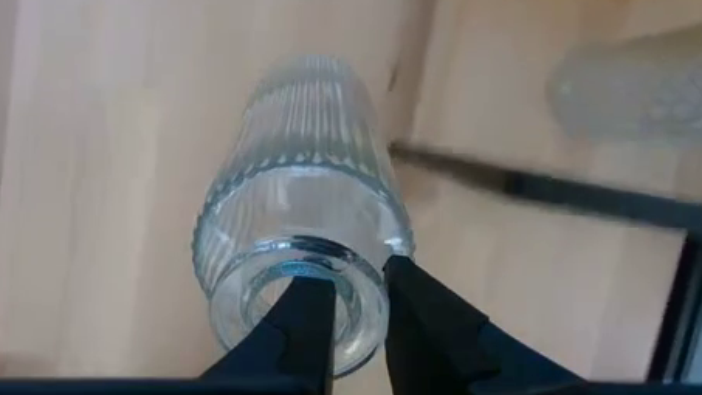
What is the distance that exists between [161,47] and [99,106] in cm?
5.4

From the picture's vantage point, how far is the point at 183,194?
32.1 centimetres

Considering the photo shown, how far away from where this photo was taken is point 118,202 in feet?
1.033

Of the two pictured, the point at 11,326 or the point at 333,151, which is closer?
the point at 333,151

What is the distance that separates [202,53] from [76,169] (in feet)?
0.361

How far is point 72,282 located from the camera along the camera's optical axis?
1.043 feet

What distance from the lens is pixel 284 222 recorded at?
0.344 ft

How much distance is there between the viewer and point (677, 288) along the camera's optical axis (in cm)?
38.8

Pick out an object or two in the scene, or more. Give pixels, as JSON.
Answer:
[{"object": "clear ribbed vase", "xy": [302, 208]}]

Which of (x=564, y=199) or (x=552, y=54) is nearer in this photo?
(x=564, y=199)

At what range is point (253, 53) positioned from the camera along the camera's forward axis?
1.033 ft

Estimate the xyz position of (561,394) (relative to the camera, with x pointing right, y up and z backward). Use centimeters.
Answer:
(1.8, -1.7, -4.4)

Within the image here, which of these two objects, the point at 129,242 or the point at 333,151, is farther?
the point at 129,242

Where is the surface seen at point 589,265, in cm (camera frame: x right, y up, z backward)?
(17.0, -4.9, -37.5)

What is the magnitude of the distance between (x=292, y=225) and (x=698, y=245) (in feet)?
1.266

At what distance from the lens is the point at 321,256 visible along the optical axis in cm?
9.9

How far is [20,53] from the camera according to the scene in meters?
0.291

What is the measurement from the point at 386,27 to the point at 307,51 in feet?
0.177
